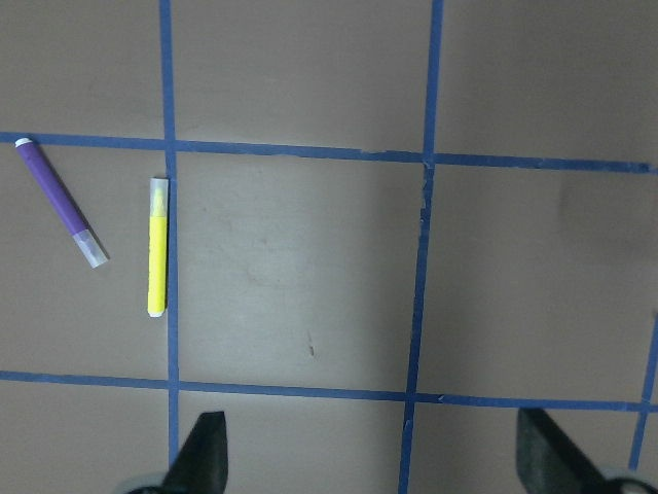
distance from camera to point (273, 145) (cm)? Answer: about 44 cm
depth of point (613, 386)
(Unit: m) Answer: about 0.49 m
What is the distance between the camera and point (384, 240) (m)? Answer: about 0.46 m
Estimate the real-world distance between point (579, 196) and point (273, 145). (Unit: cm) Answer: about 29 cm
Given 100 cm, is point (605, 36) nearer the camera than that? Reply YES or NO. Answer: YES
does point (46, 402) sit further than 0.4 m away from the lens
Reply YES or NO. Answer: YES
